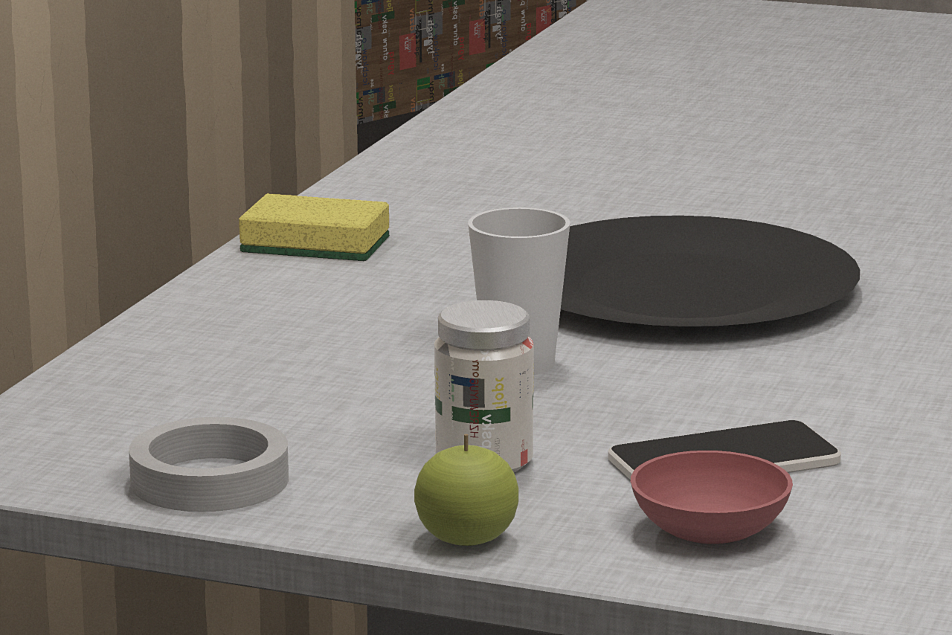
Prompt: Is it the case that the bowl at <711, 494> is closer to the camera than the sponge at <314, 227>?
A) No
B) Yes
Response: B

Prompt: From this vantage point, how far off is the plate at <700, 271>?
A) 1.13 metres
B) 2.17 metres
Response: B

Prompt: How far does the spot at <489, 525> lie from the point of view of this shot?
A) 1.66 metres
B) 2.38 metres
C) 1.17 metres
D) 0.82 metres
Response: A

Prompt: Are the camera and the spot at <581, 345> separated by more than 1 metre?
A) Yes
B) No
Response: A

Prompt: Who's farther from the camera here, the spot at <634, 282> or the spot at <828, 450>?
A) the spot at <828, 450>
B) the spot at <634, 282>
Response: B

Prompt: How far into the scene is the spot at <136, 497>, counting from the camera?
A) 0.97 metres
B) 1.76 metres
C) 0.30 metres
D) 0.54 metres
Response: B

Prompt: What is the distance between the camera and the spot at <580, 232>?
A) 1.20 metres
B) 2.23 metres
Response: B

